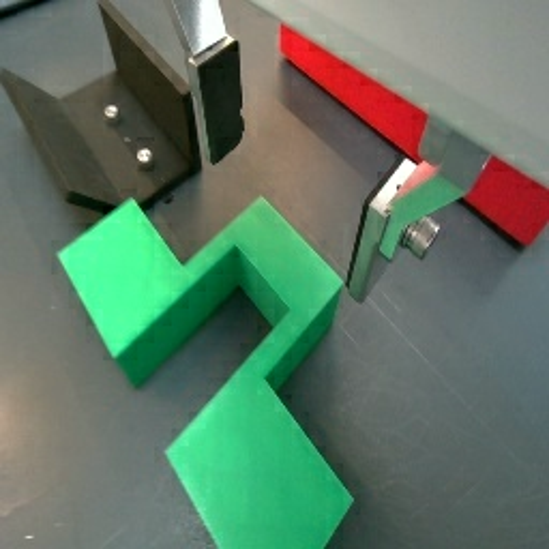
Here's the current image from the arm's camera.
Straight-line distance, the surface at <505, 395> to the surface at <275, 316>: 124 mm.
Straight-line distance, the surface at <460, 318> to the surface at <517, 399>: 41 mm.
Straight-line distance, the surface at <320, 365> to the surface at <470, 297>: 99 mm.
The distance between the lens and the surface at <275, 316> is 178 mm.
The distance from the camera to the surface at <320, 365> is 179 mm.
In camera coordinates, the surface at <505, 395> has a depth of 173 mm.
